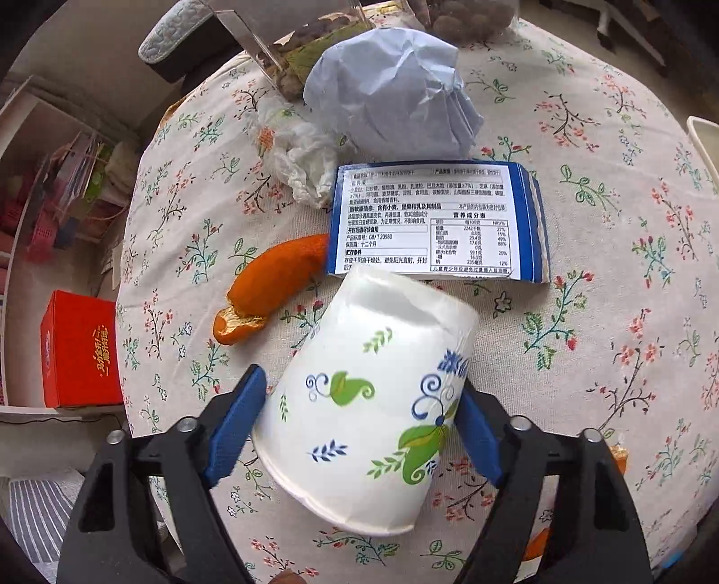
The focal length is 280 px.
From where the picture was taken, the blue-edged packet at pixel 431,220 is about 11.0 centimetres away.
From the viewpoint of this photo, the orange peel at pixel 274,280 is 13.0 centimetres away.
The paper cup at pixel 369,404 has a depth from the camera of 7.5 centimetres.
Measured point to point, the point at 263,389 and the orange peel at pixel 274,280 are 5.3 centimetres apart.
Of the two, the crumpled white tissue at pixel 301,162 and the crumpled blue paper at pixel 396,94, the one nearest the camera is the crumpled blue paper.
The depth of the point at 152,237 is 20.2 centimetres.
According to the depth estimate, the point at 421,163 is 11.5 centimetres from the camera.
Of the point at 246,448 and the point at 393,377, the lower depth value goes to the point at 393,377.
